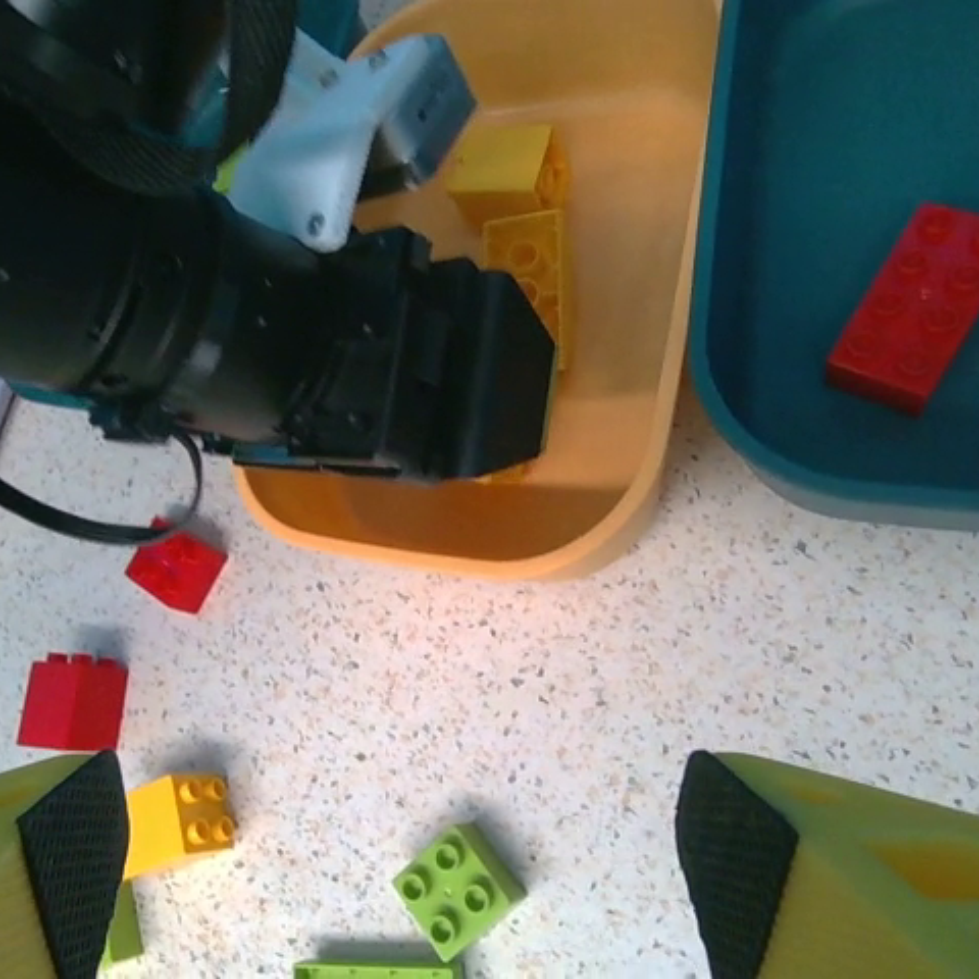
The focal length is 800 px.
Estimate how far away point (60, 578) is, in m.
0.424
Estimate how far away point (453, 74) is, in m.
0.232
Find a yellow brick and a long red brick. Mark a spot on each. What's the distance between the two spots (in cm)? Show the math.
Yellow brick: at (188, 816), depth ≈ 31.7 cm
Long red brick: at (922, 296), depth ≈ 25.5 cm
Difference across the image ≈ 31.7 cm
Depth difference = 31.7 − 25.5 = 6.2 cm
Straight-line distance = √(difference across the image² + depth difference²) = √(31.7² + 6.2²) = 32.3 cm
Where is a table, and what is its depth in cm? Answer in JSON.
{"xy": [549, 674], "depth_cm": 29.6}
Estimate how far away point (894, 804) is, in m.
0.074
